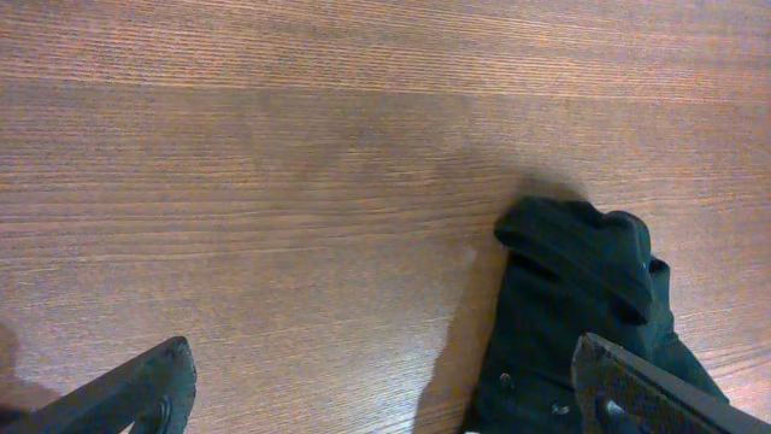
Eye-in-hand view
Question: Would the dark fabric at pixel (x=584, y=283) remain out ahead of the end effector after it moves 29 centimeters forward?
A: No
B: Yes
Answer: A

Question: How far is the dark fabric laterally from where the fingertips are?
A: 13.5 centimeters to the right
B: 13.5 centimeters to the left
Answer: A

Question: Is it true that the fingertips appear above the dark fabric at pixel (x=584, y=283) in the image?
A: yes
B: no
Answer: B

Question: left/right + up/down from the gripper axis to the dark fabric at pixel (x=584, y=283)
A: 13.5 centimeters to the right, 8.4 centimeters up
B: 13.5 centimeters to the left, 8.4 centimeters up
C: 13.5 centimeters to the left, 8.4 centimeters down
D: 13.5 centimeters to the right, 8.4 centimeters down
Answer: D

